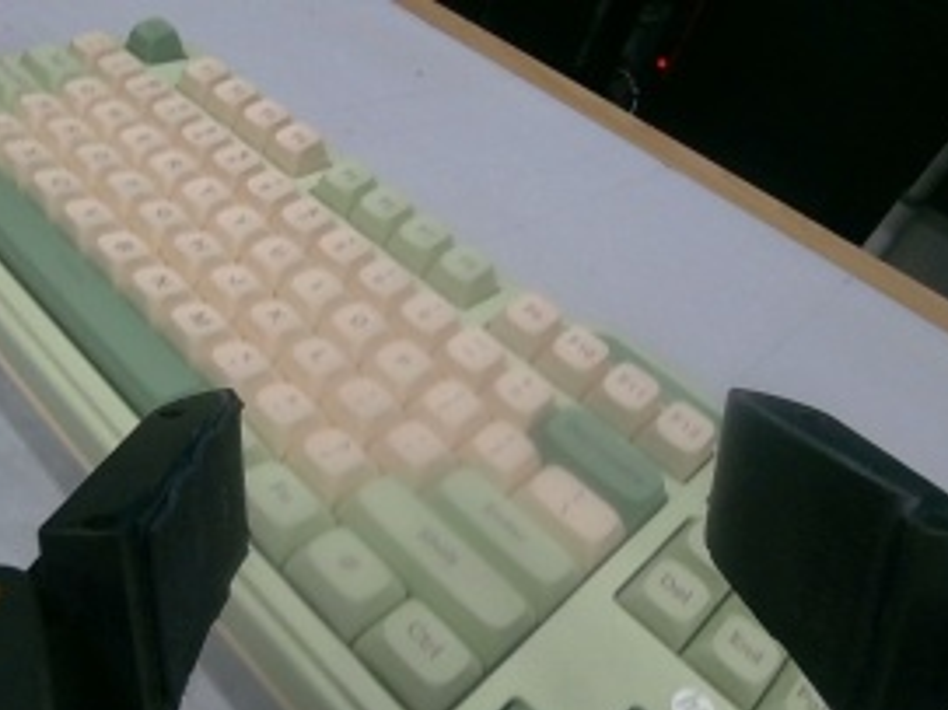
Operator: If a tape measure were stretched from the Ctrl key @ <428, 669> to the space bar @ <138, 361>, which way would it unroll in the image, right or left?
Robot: left
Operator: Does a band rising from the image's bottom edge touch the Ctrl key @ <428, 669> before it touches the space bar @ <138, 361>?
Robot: yes
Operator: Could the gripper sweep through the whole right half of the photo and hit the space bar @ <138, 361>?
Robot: no
